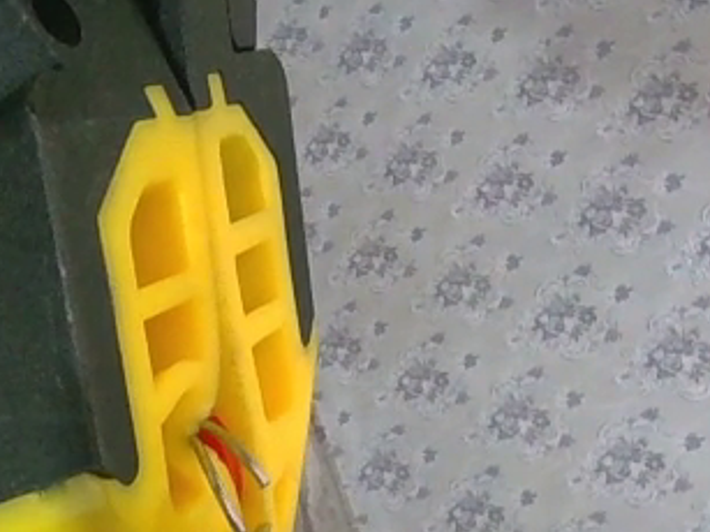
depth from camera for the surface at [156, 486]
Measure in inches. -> 3.4 in
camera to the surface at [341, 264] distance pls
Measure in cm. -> 82.0 cm
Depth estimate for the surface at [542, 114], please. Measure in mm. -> 743 mm
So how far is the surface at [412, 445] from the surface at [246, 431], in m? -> 0.683 m
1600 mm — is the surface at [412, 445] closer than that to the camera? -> Yes
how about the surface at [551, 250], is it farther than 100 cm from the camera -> No
